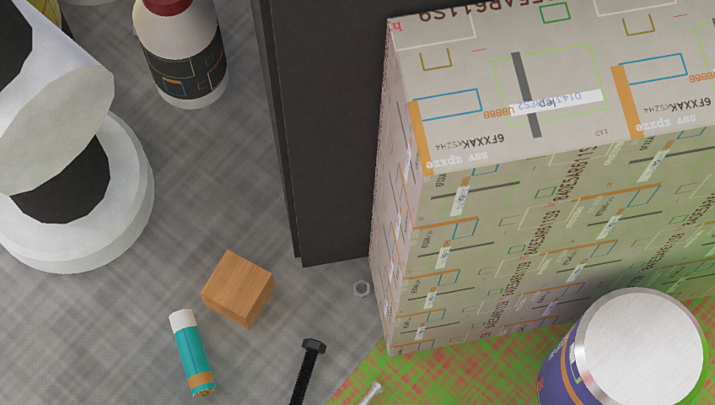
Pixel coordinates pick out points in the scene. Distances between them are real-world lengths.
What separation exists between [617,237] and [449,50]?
157mm

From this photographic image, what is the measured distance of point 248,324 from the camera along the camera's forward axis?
0.66m

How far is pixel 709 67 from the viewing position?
0.40 meters

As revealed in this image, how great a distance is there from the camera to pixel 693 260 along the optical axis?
0.58 m

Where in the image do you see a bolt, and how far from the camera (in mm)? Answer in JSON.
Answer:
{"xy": [306, 369], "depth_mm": 660}

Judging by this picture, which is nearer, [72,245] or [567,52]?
[567,52]

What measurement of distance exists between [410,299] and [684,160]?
0.550 feet

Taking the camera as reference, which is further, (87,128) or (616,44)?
(87,128)

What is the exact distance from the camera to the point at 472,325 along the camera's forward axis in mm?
631

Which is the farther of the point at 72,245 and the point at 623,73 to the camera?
the point at 72,245

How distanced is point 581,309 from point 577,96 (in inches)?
10.98

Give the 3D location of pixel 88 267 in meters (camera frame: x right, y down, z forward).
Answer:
(-0.161, 0.039, 0.677)

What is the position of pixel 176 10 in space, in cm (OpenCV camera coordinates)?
(-9.9, -10.5, 62.1)

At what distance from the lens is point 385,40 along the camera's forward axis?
0.42 metres

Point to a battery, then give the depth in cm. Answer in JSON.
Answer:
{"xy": [192, 353], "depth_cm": 65.6}

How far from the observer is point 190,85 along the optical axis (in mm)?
690

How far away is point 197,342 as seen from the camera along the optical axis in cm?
66.0

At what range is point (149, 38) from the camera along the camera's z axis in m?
0.64

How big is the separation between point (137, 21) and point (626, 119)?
342mm
